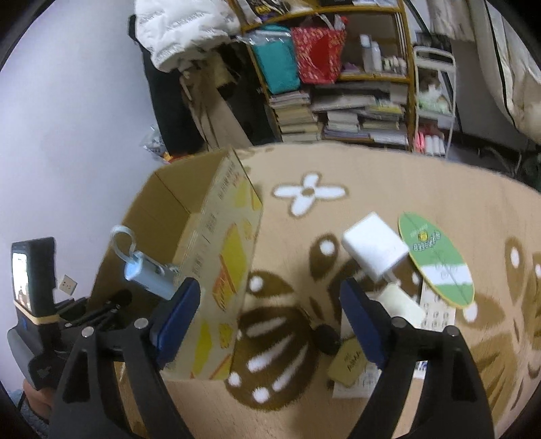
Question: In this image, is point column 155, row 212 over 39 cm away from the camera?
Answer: No.

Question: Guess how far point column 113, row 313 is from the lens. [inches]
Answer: Its depth is about 5.6 in.

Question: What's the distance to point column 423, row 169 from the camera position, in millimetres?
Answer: Roughly 271 mm.

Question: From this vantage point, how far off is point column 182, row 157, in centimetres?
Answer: Approximately 96.6 cm.

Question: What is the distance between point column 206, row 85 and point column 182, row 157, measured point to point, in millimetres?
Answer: Around 385 mm, point to point.

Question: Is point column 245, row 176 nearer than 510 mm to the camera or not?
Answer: Yes.

